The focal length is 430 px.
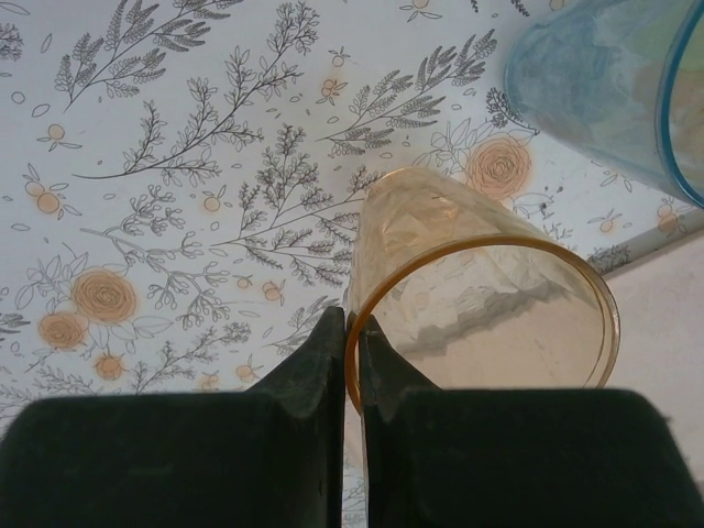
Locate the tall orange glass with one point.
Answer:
[484, 297]

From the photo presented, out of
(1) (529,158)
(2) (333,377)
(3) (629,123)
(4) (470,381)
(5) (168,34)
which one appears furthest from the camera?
(1) (529,158)

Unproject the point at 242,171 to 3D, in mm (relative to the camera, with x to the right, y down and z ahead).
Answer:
(-61, -55, 251)

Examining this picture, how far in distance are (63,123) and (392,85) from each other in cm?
18.2

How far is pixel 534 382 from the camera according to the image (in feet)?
0.502

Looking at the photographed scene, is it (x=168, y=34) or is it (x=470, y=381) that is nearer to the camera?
(x=470, y=381)

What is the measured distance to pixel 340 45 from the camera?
0.749 feet

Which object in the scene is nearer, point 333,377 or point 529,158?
point 333,377

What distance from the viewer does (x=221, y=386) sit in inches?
12.30

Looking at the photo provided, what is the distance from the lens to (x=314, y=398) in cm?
7.2

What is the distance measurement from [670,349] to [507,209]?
186 millimetres

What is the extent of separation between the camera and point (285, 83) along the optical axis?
0.234 metres

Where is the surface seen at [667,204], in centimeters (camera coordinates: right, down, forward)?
(21.0, -4.0, 28.0)

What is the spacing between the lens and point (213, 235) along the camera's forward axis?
26.6 cm

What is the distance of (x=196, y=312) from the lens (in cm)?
28.7

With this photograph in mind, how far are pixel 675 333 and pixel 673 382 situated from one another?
48mm

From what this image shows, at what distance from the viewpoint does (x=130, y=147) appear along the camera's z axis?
24.1 centimetres

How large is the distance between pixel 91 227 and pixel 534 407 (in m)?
0.283
